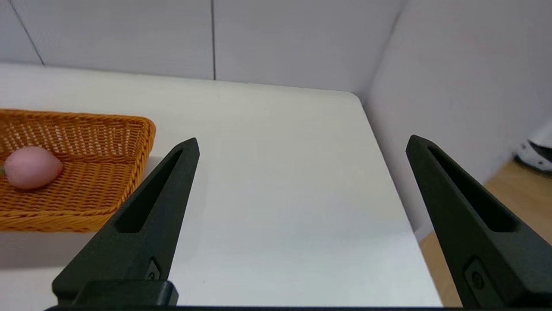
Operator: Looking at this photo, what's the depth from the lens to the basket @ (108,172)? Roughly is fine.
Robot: 452mm.
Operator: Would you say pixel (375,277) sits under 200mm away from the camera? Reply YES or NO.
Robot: NO.
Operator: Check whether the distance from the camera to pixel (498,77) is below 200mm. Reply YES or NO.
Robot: NO.
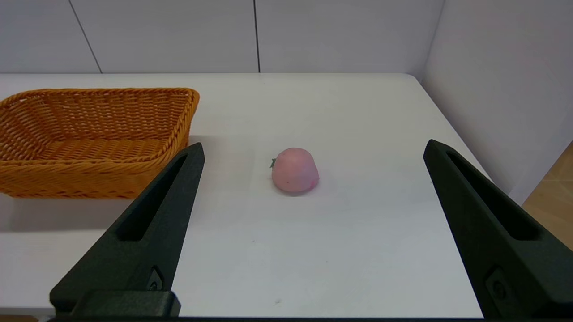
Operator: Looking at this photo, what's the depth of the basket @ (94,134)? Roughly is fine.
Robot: 478mm.
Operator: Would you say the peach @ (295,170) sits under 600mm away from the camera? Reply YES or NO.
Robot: YES.
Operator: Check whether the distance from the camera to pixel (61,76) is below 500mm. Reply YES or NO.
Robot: NO.
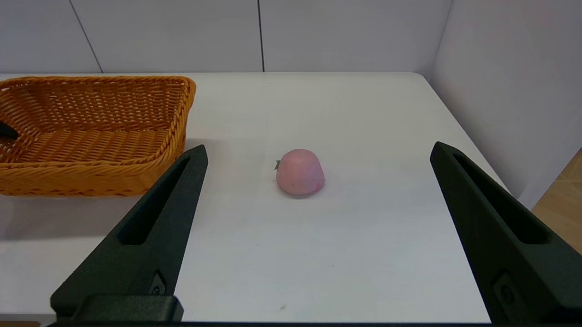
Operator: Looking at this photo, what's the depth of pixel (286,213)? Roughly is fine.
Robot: 360mm.
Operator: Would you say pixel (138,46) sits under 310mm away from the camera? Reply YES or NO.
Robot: NO.
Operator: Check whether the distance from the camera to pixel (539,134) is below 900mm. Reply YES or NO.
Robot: YES.
